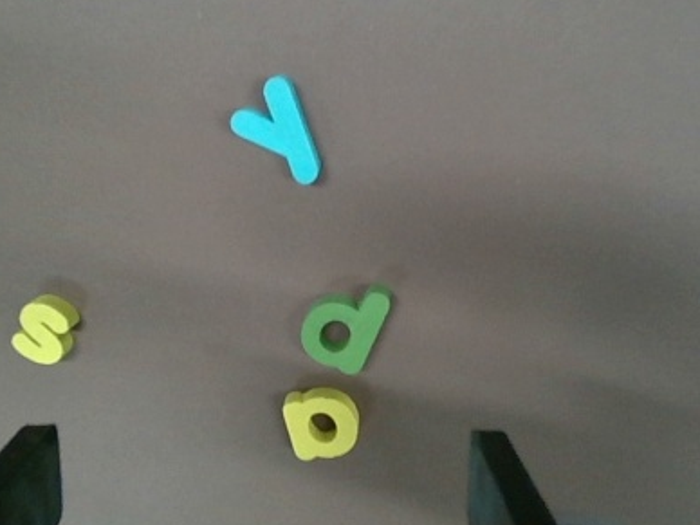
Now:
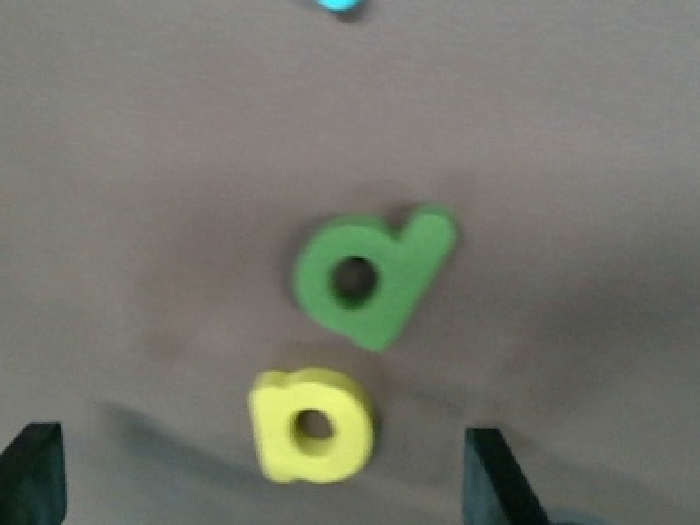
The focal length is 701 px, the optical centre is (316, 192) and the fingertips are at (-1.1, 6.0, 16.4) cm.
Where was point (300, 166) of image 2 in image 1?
[296, 270]
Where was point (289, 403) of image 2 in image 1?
[306, 411]
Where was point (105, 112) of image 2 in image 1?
[174, 248]
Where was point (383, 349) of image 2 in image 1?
[358, 373]
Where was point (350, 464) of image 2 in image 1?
[348, 444]
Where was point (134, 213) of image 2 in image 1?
[197, 305]
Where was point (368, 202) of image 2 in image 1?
[340, 287]
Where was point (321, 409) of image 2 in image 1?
[326, 412]
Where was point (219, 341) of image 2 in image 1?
[259, 377]
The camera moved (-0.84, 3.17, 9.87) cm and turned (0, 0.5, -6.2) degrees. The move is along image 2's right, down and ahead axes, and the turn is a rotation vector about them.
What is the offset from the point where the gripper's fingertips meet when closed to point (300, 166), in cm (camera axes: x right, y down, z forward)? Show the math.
In image 1: (296, 270)
Lens distortion: small
Corrected for the turn = (296, 270) rotated by (0, -0.5, 6.2) degrees = (282, 267)
Shift in y = 267 - 166 = 101 px
Pixels from centre = 267 - 192 = 75 px
Depth = (focal length * move down - pixels from centre * move ahead) / shift = (701 * 3.17 - 75 * 9.87) / 101 = (2222.17 - 740.25) / 101 = 1481.92 / 101 = 14.7 cm
Right of the camera = (x - centre x) * depth / focal length = (300 - 316) * 14.7 / 701 = -0.3 cm
Down from the camera = (y - centre y) * depth / focal length = (166 - 192) * 14.7 / 701 = -0.5 cm
From the fingertips = (right, down, depth) - fingertips = (-0.3, -0.5, 14.7) - (-1.1, 6.0, 16.4) = (0.8, -6.5, -1.7) cm
Between the fingers? no
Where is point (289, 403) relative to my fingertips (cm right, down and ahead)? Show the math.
In image 1: (306, 411)
Lens distortion: small
Corrected for the turn = (306, 411) rotated by (0, -0.5, 6.2) degrees = (276, 408)
Shift in x = 276 - 289 = -13 px
Pixels from centre = 276 - 316 = -40 px
Depth = (focal length * move right - pixels from centre * move ahead) / shift = (701 * (-0.84) - (-40) * 9.87) / (-13) = (-588.84 - (-394.8)) / (-13) = -194.04 / (-13) = 14.9 cm
Right of the camera = (x - centre x) * depth / focal length = (289 - 316) * 14.9 / 701 = -0.6 cm
Down from the camera = (y - centre y) * depth / focal length = (403 - 192) * 14.9 / 701 = 4.5 cm
From the fingertips = (right, down, depth) - fingertips = (-0.6, 4.5, 14.9) - (-1.1, 6.0, 16.4) = (0.5, -1.5, -1.5) cm
Between the fingers? maybe
